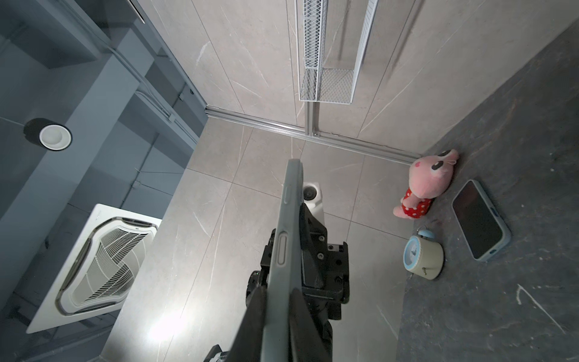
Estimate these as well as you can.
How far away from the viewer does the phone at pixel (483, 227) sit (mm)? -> 358
